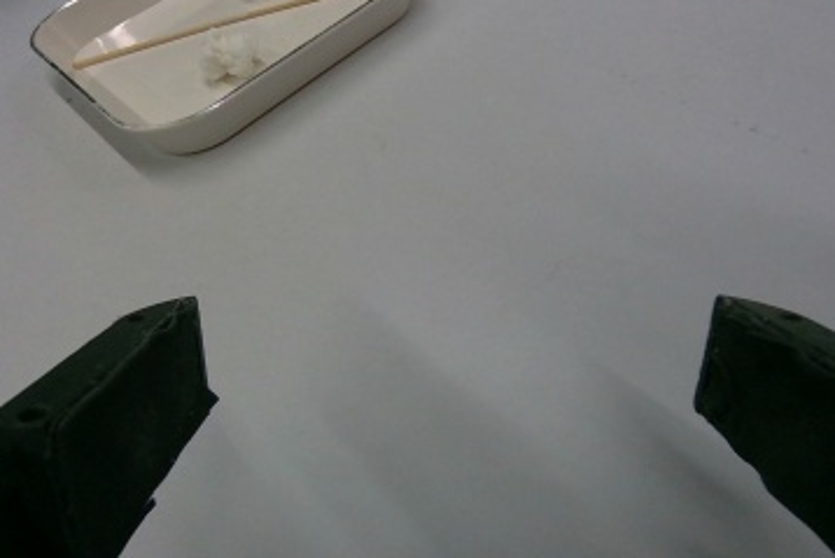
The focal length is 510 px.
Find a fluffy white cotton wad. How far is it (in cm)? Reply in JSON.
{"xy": [229, 47], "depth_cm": 20.5}
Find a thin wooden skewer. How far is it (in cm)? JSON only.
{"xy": [183, 33], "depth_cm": 25.0}
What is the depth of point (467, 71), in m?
0.20
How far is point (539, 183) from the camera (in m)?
0.16
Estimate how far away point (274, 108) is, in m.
0.20
